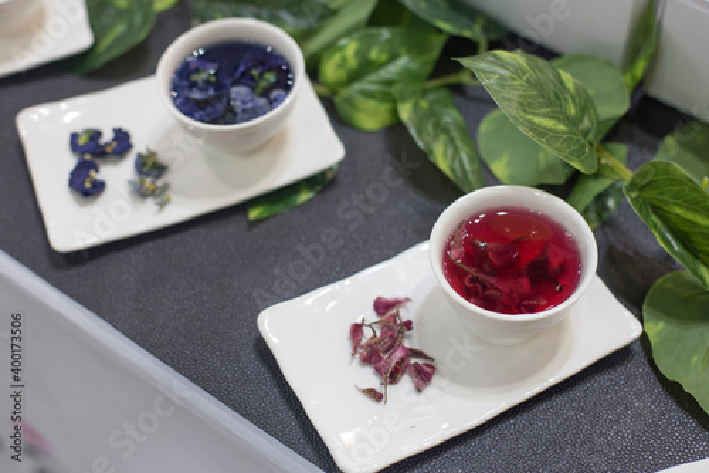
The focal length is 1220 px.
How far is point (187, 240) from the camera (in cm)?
59.0
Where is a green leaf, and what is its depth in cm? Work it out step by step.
Location: (540, 104)
Opposite edges: (484, 53), (597, 158)
Size in pixels = √((597 − 484)² + (158 − 53)²) = 154 px
Actual size ≈ 6.7 cm
Distance from the camera = focal length × actual size ÷ size in pixels = 1220 × 6.7 ÷ 154 = 53.1 cm
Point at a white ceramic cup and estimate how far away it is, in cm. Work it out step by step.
Location: (519, 200)
Opposite edges: (509, 343), (515, 186)
Size in pixels = √((515 − 509)² + (343 − 186)²) = 157 px
Actual size ≈ 6.6 cm
Distance from the camera = focal length × actual size ÷ size in pixels = 1220 × 6.6 ÷ 157 = 51.3 cm
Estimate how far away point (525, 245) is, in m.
0.528
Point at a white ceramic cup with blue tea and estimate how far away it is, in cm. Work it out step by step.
Location: (226, 34)
Opposite edges: (214, 20), (251, 149)
Size in pixels = √((251 − 214)² + (149 − 20)²) = 134 px
Actual size ≈ 6.4 cm
Distance from the camera = focal length × actual size ÷ size in pixels = 1220 × 6.4 ÷ 134 = 58.3 cm
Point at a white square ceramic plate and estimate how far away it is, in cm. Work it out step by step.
Location: (440, 337)
Opposite edges: (284, 374), (641, 331)
Size in pixels = √((641 − 284)² + (374 − 331)²) = 360 px
Actual size ≈ 15.5 cm
Distance from the camera = focal length × actual size ÷ size in pixels = 1220 × 15.5 ÷ 360 = 52.5 cm
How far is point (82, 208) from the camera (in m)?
0.585
